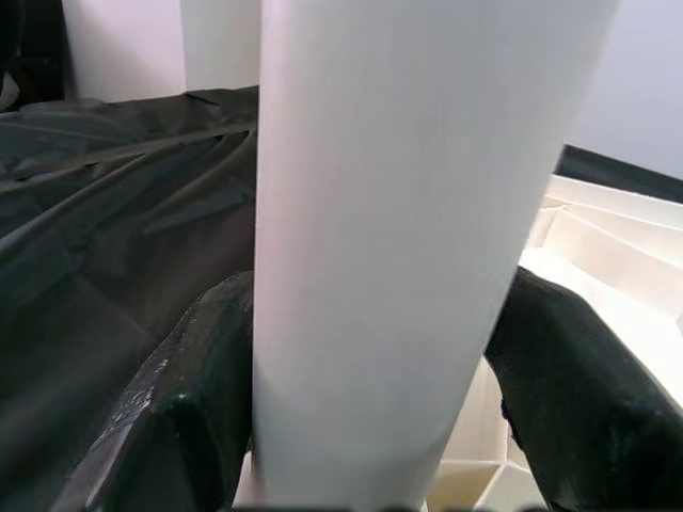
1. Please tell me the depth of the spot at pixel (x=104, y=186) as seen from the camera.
Relative to the camera, the spot at pixel (x=104, y=186) sits at a depth of 12.5 inches.
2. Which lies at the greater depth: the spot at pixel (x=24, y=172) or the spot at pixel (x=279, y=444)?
Of the pair the spot at pixel (x=24, y=172) and the spot at pixel (x=279, y=444), the one farther out is the spot at pixel (x=24, y=172).
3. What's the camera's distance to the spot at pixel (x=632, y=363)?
Measured from the camera, the spot at pixel (x=632, y=363) is 2.4 inches away.
